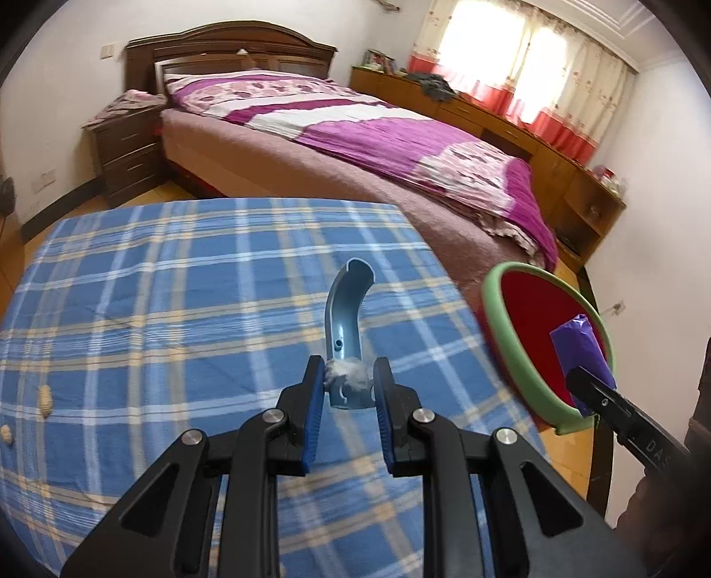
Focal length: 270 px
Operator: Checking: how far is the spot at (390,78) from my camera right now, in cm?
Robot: 238.8 centimetres
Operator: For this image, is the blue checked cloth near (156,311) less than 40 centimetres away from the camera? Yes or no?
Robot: Yes
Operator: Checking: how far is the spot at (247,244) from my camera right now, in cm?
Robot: 27.9 centimetres
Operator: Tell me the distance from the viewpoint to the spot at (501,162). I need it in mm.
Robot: 1165 millimetres
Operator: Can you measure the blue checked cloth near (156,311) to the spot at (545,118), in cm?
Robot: 351.1 centimetres
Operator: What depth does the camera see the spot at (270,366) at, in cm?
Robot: 19.5 centimetres
